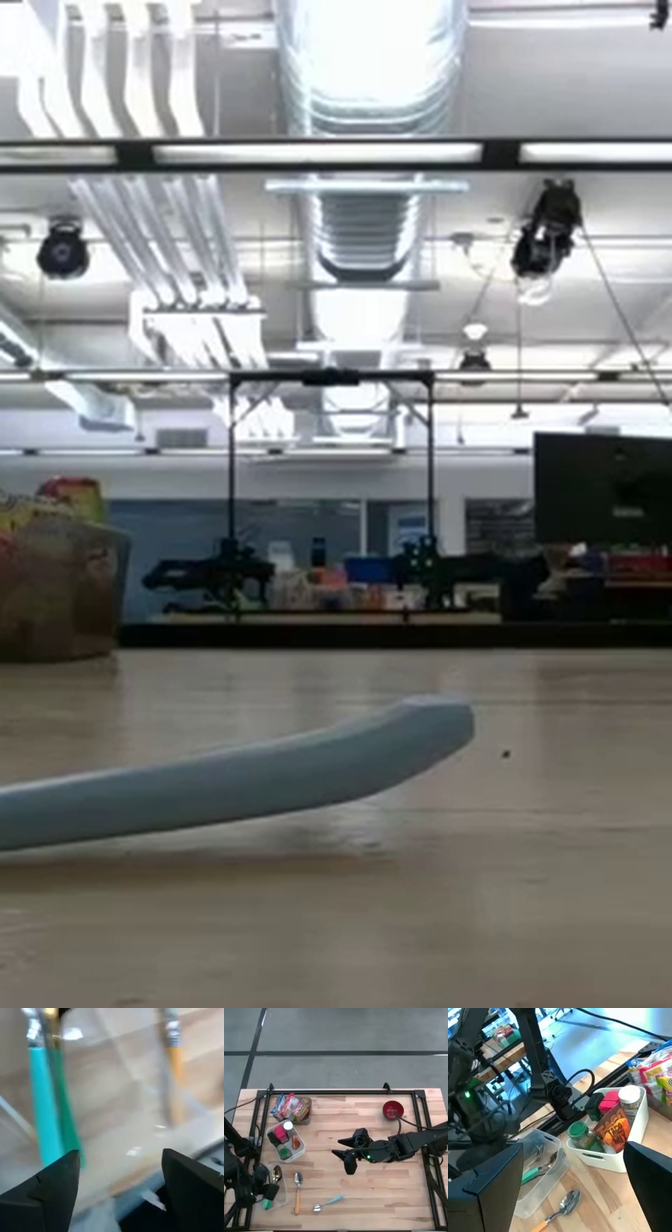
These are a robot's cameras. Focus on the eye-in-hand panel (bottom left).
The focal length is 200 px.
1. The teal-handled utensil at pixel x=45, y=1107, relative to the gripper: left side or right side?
left
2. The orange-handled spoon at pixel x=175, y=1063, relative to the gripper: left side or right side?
right
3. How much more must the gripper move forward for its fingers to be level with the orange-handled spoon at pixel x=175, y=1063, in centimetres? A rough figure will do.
about 11 cm
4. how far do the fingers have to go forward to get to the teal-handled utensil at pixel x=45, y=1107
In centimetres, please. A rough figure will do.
about 5 cm
